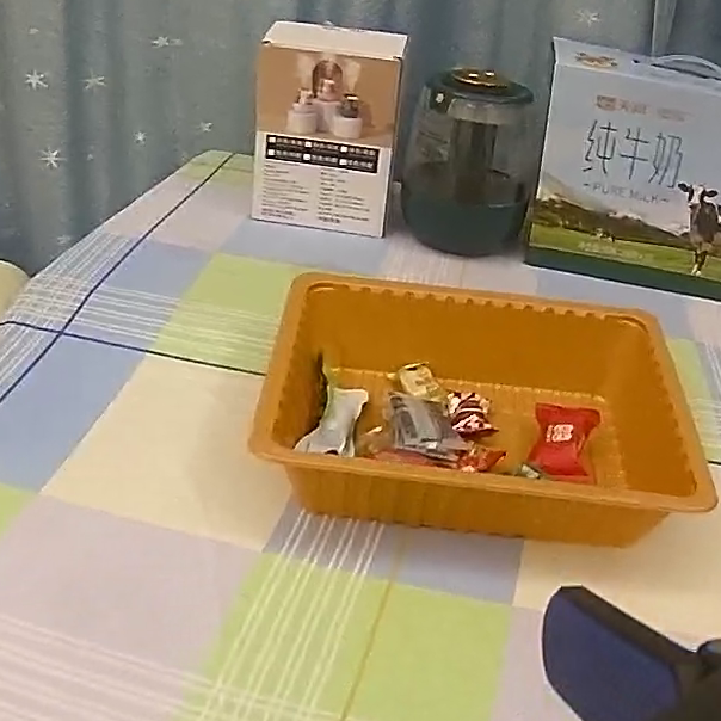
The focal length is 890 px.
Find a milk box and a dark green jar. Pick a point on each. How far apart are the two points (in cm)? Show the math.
Milk box: pixel (677, 178), depth ≈ 73.6 cm
Dark green jar: pixel (468, 160), depth ≈ 78.9 cm
Gap across the image ≈ 19.0 cm
Depth gap = 78.9 - 73.6 = 5.3 cm
Total distance = √(gap across the image² + depth gap²) = √(19.0² + 5.3²) = 19.7 cm
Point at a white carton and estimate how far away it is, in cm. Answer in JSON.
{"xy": [331, 148], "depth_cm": 82.3}
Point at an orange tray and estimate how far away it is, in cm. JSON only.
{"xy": [671, 387], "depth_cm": 53.9}
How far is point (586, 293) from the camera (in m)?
0.783
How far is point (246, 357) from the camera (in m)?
0.676
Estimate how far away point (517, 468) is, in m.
0.554
